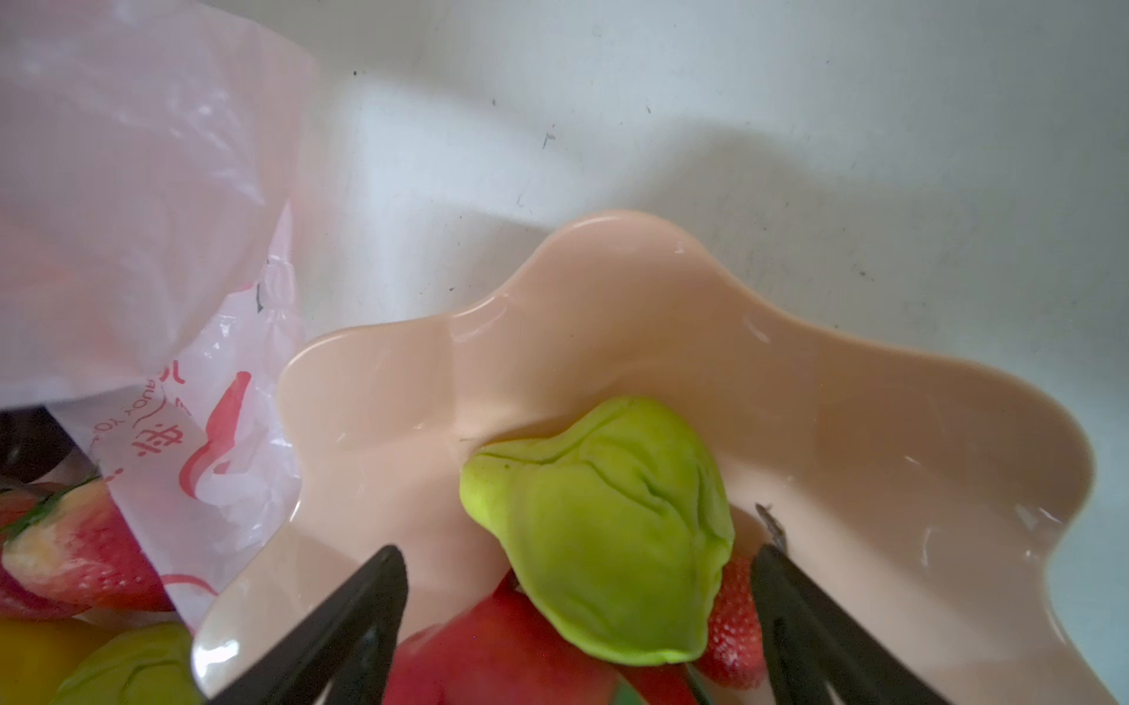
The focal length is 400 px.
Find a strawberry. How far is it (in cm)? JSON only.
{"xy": [731, 662], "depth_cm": 12.3}
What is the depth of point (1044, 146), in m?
0.130
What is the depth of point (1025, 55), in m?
0.130
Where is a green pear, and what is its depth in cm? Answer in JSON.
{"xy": [601, 503], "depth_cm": 9.8}
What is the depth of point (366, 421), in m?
0.133
